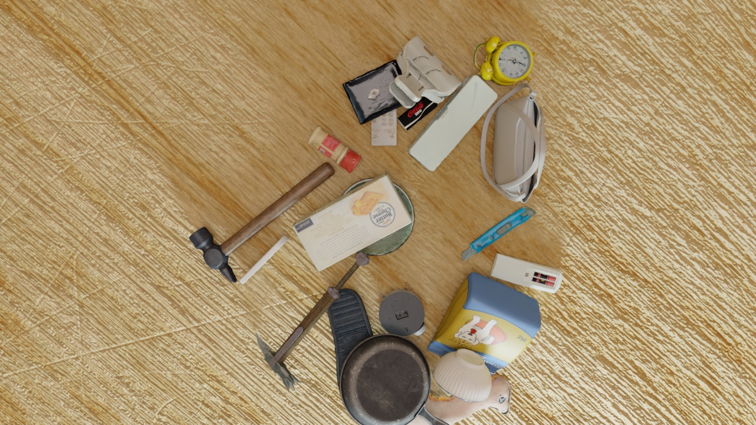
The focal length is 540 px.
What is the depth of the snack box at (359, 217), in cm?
104.7
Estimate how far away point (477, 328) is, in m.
1.056
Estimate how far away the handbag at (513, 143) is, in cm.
97.7
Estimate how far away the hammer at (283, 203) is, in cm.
109.7
